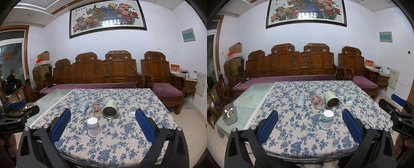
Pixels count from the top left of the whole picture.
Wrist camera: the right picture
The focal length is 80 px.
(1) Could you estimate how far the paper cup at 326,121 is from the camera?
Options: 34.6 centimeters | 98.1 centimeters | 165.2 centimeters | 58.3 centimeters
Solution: 34.6 centimeters
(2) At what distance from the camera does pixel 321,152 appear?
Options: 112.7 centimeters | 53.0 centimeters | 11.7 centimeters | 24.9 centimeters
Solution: 24.9 centimeters
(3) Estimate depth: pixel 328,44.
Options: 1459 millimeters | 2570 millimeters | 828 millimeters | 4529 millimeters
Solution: 1459 millimeters
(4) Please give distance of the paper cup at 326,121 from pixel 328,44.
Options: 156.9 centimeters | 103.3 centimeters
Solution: 156.9 centimeters
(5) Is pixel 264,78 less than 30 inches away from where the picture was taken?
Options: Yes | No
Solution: No
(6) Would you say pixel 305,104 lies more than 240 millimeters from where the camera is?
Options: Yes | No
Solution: Yes
